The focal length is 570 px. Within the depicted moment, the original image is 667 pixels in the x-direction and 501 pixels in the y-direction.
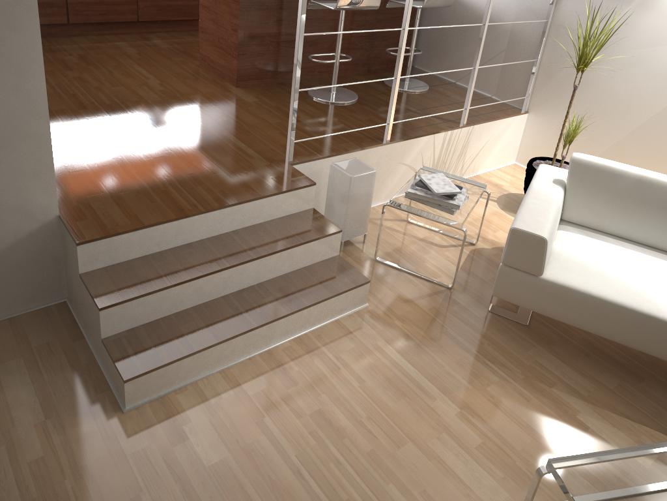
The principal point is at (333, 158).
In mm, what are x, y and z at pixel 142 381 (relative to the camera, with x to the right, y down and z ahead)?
(-712, 829, 2132)

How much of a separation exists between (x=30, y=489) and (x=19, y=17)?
5.26 feet

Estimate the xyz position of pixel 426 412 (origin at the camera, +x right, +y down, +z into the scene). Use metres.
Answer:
(0.37, 1.01, 2.29)

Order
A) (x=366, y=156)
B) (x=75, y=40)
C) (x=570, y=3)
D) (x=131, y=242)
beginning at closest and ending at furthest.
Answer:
(x=131, y=242)
(x=366, y=156)
(x=570, y=3)
(x=75, y=40)

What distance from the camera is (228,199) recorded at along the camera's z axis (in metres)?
2.75

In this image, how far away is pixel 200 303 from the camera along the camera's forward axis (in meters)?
2.50

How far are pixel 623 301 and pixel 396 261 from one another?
1.18 metres

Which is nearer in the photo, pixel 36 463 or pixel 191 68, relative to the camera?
pixel 36 463

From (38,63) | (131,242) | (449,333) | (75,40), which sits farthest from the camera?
(75,40)

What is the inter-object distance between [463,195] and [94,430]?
201 centimetres

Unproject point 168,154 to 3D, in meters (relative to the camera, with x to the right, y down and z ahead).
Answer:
(-0.90, -0.03, 3.13)

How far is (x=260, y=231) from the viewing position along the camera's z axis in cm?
281

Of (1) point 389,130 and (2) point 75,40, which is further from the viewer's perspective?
(2) point 75,40

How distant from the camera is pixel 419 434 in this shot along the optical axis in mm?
2185

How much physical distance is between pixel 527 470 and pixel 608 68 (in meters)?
2.87

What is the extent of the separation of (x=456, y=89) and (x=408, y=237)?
1.87 metres

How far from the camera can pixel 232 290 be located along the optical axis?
2590mm

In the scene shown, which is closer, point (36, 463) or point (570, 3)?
point (36, 463)

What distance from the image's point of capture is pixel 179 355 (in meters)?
2.22

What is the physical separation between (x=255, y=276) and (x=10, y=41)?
139 cm

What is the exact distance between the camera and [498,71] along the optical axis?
4.71m

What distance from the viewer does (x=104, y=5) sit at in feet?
16.7

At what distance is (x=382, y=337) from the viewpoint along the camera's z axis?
2.65 m
